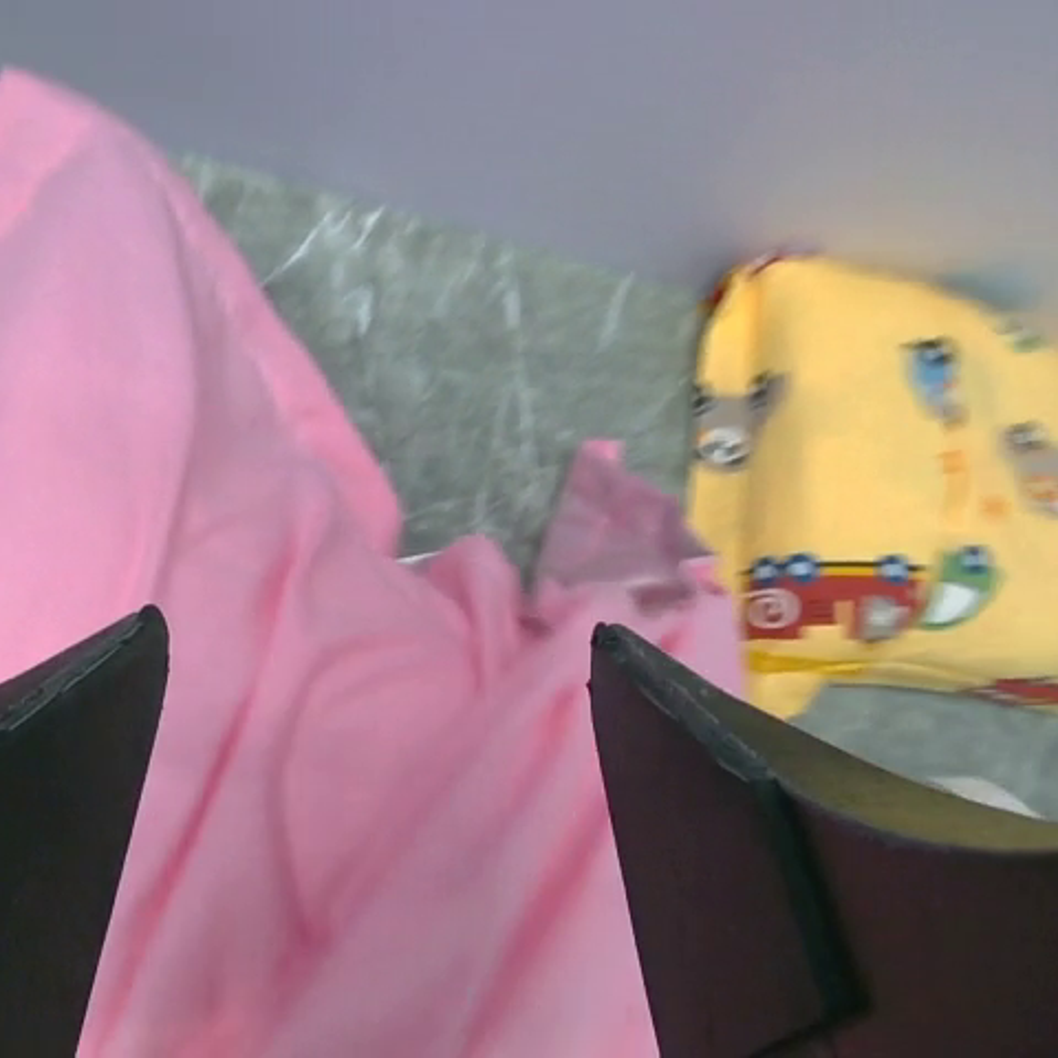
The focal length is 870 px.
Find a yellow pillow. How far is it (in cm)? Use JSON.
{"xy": [907, 501], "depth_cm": 50.8}
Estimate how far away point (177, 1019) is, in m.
0.22
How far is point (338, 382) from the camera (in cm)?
49.8
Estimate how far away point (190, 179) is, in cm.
49.3
